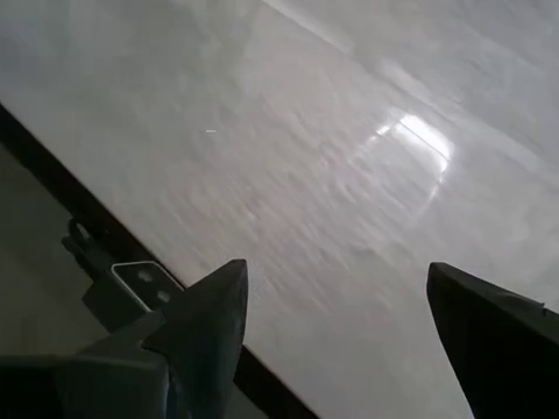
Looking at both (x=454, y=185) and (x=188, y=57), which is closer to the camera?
(x=454, y=185)

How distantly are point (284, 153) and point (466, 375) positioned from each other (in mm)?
190

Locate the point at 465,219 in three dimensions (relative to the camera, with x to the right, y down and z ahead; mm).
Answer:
(112, 6, 220)

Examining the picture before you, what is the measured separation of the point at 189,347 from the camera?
6.6 cm

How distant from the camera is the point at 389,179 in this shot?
234 millimetres

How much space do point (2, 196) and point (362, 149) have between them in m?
0.280

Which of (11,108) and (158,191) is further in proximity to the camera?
(11,108)

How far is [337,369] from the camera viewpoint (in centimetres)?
22.5

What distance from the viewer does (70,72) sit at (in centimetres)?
30.5

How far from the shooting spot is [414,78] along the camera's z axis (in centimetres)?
24.0

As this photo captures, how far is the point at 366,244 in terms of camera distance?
23.2 cm

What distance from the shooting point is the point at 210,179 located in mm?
263

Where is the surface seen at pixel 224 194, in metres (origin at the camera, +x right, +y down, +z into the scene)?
(-0.037, -0.010, 0.259)

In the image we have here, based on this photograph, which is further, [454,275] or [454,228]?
[454,228]

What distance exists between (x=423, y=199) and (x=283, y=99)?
11.4 cm

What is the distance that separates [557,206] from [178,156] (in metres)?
0.243

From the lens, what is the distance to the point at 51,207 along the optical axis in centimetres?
29.4

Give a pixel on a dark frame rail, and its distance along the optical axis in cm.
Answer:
(66, 192), 29.0 cm
